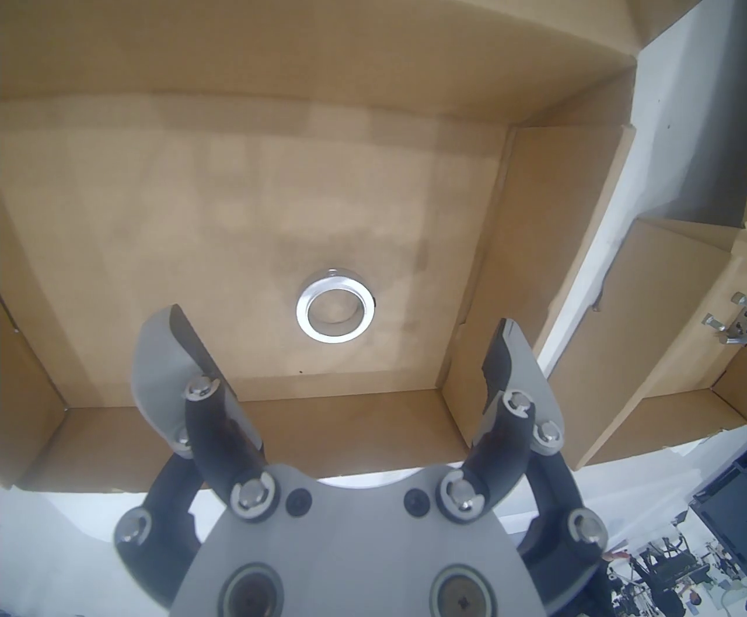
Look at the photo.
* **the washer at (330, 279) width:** 49 millimetres
